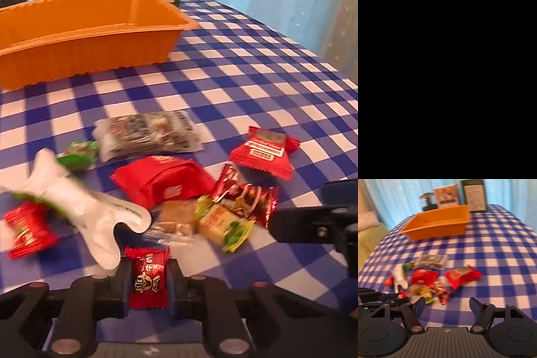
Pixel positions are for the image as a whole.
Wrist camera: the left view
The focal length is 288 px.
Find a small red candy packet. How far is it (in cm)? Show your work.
Pixel: (149, 278)
Opposite edges: (147, 247), (147, 309)
Apparent span = 309 − 247 = 62 px
Actual span ≈ 3.1 cm
Distance = focal length × actual span / apparent span = 288 × 3.1 / 62 = 14.4 cm
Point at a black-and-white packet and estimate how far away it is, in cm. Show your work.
Pixel: (146, 136)
Opposite edges: (96, 140), (197, 129)
Apparent span = √((197 − 96)² + (140 − 129)²) = 102 px
Actual span ≈ 8.5 cm
Distance = focal length × actual span / apparent span = 288 × 8.5 / 102 = 24.0 cm
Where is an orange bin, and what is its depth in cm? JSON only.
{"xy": [81, 55], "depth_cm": 29.5}
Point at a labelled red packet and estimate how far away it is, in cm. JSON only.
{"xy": [264, 152], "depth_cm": 21.3}
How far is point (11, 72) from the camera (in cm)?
27.7
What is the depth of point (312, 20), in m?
0.84
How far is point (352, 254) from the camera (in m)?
0.09
